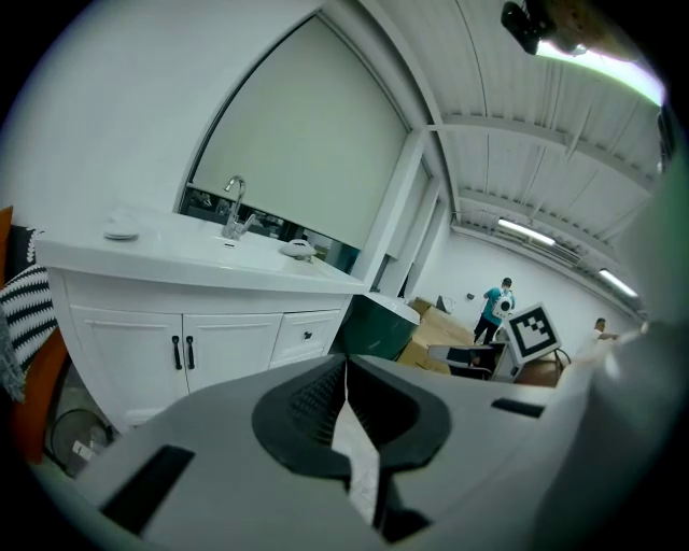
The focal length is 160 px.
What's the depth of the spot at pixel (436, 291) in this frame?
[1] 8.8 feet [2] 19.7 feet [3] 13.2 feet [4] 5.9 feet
[3] 13.2 feet
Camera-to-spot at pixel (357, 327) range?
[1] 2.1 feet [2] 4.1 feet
[2] 4.1 feet
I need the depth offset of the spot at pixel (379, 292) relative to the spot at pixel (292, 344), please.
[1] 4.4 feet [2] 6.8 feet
[2] 6.8 feet
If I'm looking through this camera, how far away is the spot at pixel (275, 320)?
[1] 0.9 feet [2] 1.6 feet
[2] 1.6 feet
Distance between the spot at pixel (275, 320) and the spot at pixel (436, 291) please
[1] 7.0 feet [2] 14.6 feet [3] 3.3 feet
[2] 14.6 feet
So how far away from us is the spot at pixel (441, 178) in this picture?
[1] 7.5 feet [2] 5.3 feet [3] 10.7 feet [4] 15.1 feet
[1] 7.5 feet
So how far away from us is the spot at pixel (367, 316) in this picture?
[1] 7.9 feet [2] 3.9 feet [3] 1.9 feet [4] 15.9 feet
[2] 3.9 feet
